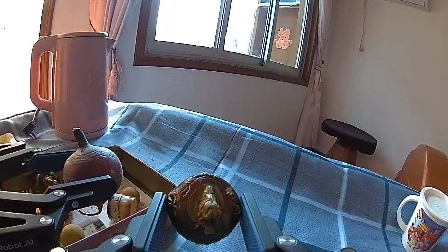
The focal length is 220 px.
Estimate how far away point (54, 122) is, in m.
0.407
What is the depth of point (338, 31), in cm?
189.0
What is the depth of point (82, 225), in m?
0.217
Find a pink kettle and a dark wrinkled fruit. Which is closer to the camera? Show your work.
Pink kettle: pixel (78, 104), depth ≈ 39.5 cm
Dark wrinkled fruit: pixel (203, 205), depth ≈ 10.4 cm
Depths: 10.4 < 39.5
Answer: dark wrinkled fruit
